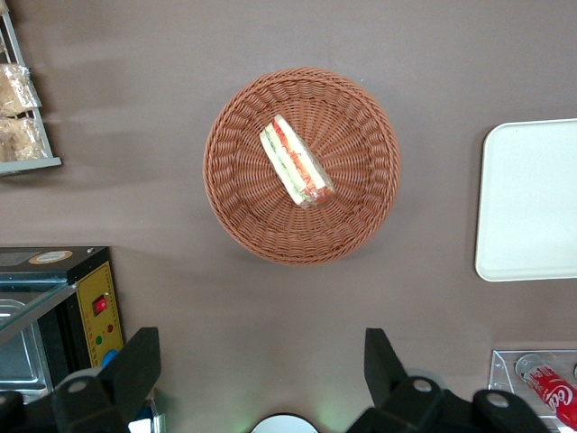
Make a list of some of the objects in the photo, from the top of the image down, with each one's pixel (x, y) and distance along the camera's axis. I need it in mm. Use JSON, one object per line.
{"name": "packaged bread", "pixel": [20, 139], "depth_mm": 534}
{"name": "brown wicker basket", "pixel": [354, 140], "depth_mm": 545}
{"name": "packaged bread", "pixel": [306, 183], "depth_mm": 456}
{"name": "white tray", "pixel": [527, 227], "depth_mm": 584}
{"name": "black toaster oven", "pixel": [59, 316], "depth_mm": 506}
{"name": "red soda bottle", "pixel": [554, 391], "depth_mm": 572}

